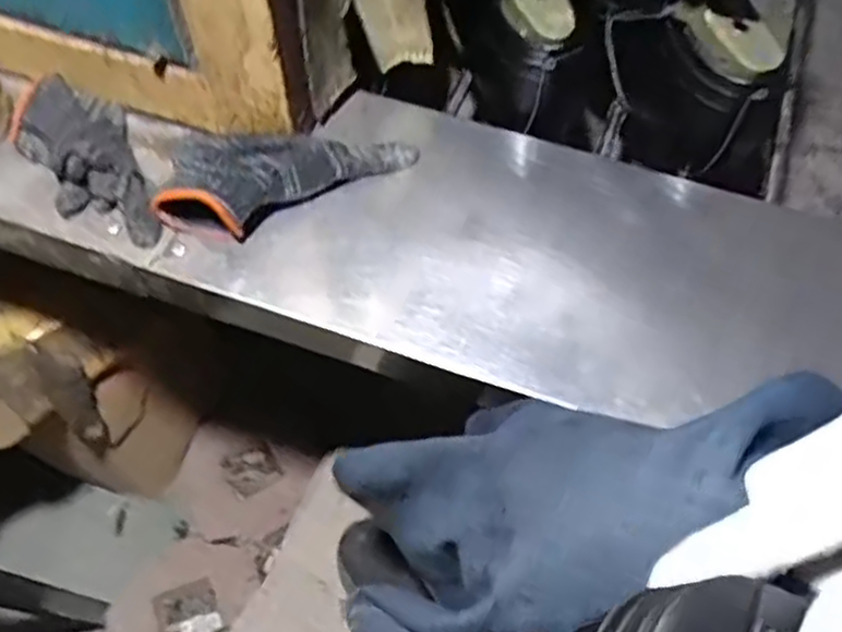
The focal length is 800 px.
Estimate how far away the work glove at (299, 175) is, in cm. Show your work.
Edges: (170, 160), (418, 160)
Real size ≈ 17.8 cm
Size in the image = 418 - 170 = 248 px
Distance from the camera = focal length * real size / size in the image = 800 * 17.8 / 248 = 57.4 cm
